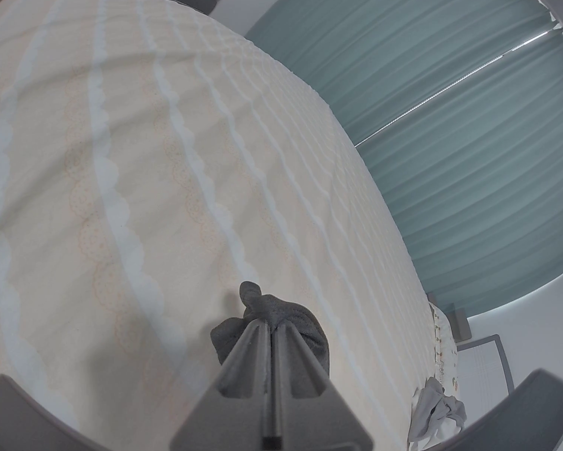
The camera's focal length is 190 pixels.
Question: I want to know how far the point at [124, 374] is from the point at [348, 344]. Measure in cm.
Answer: ~23.9 cm.

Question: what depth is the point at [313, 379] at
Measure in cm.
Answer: ~5.3 cm.

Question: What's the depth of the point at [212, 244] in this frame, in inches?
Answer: ~5.5 in.

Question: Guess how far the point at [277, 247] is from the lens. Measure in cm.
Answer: ~19.3 cm.

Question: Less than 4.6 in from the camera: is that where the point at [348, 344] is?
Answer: No.

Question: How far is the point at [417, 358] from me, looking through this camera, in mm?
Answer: ~464 mm.

